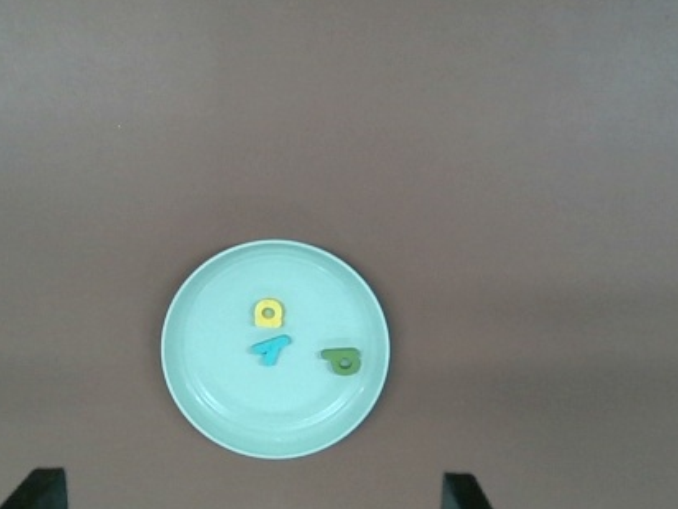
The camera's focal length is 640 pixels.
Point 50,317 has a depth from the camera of 22.1 inches.
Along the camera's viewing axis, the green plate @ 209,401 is 22.5 inches out.
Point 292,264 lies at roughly 21.9 inches from the camera.
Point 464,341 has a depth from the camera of 23.0 inches.
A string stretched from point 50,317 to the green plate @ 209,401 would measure 6.4 inches.
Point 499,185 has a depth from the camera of 22.1 inches.
